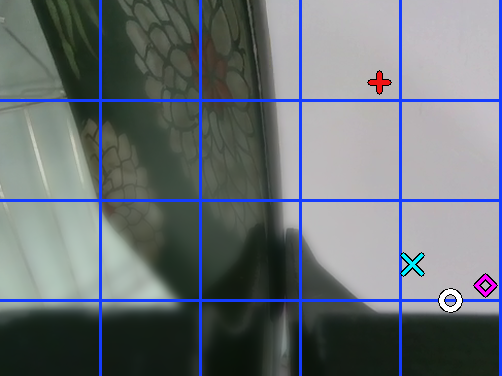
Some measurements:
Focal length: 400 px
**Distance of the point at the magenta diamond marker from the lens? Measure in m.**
0.519 m

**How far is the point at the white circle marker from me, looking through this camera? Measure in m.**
0.561 m

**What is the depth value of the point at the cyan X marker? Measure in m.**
0.568 m

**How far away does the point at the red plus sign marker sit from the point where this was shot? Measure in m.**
0.477 m

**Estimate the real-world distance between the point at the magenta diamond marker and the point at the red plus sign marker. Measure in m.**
0.310 m

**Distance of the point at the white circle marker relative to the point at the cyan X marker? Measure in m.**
0.075 m

